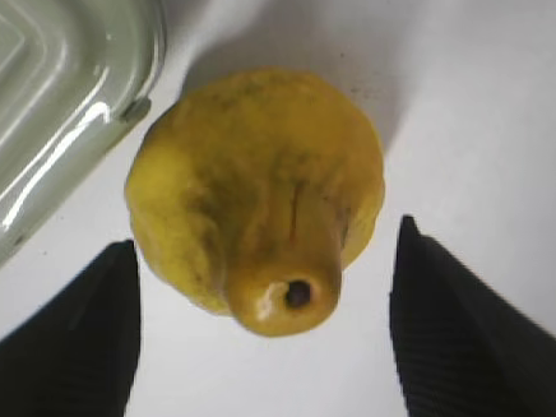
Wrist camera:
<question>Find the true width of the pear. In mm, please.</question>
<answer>66</answer>
